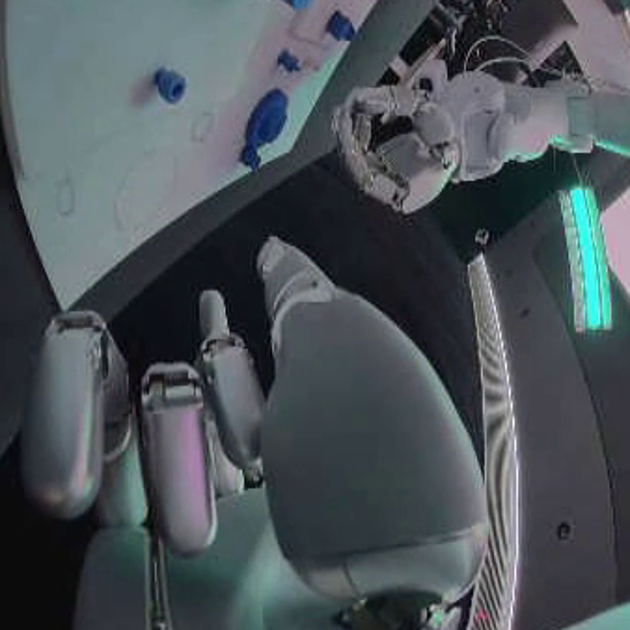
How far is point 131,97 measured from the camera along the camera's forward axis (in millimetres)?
97

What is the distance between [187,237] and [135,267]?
91mm

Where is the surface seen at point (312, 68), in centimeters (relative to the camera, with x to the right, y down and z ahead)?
(0.3, -24.5, 25.8)

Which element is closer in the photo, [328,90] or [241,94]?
[241,94]

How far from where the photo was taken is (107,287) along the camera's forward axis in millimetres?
200

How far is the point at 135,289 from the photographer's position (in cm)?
25.3

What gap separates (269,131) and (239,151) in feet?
0.129

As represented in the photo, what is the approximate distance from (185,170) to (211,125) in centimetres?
4.0

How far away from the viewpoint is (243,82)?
0.582 feet

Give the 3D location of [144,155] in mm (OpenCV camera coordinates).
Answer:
(-116, -93, 137)

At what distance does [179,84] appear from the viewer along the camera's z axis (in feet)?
0.326

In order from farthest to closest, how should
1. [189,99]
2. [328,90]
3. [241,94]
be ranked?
[328,90]
[241,94]
[189,99]

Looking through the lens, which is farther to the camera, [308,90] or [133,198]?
[308,90]

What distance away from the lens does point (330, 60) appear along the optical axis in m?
0.280

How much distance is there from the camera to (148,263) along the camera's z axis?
0.255 meters

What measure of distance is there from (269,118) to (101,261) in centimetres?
20.3

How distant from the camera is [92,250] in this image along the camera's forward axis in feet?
0.459

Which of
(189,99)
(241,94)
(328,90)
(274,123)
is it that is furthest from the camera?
(328,90)

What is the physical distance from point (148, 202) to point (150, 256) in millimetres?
98

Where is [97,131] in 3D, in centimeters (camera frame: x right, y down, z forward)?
(-11.4, -8.4, 9.0)

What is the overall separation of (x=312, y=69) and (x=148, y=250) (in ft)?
0.873

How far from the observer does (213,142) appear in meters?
0.203
